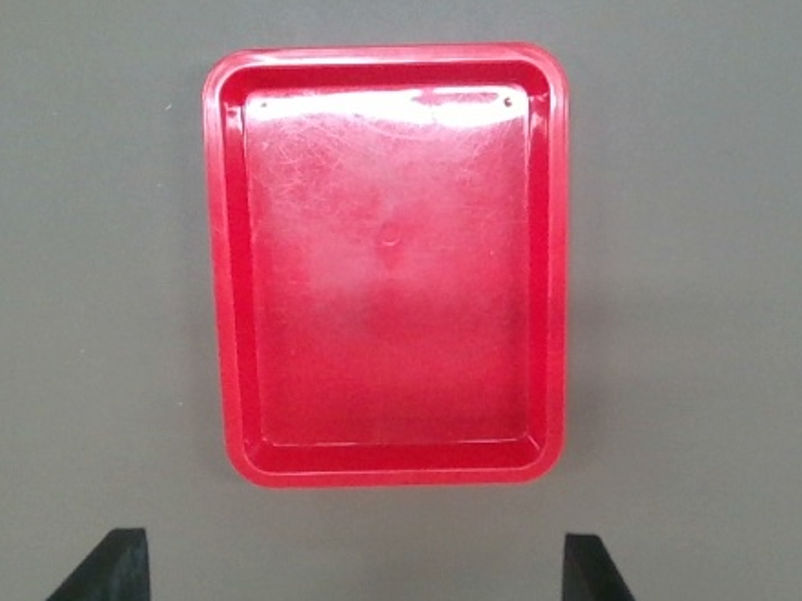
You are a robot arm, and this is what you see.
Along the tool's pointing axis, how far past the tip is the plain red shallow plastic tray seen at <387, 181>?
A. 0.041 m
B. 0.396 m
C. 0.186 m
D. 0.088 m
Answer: B.
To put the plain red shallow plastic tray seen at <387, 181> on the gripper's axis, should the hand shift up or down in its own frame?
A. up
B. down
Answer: A.
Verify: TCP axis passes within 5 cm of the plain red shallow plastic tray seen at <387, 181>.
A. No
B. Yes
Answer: A.
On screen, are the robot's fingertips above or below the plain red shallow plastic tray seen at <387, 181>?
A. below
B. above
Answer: A.
